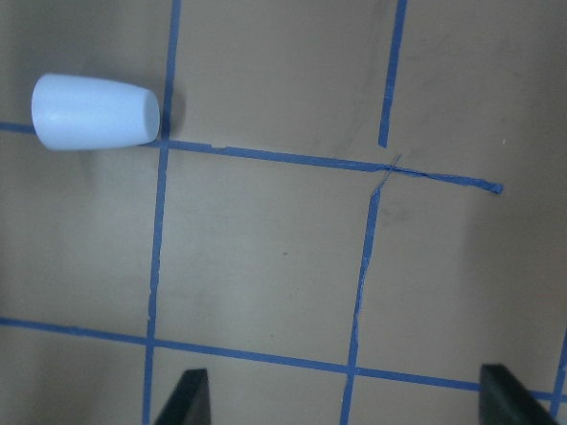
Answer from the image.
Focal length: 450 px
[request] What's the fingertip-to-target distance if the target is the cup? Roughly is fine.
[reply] 405 mm
